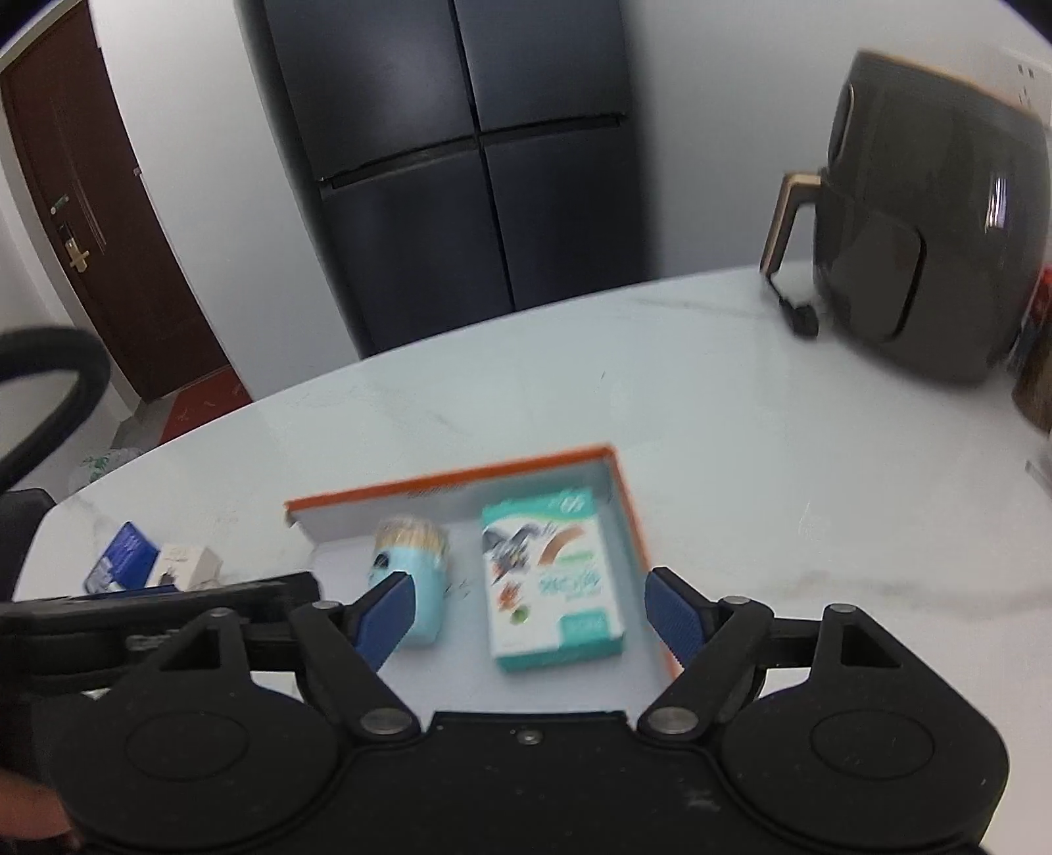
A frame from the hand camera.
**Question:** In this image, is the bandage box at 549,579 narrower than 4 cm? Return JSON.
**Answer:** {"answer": false}

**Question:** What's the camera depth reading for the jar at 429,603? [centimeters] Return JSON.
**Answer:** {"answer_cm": 26.0}

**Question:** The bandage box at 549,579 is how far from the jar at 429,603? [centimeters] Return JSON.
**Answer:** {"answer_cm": 6.8}

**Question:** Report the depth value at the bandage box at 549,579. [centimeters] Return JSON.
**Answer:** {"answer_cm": 24.8}

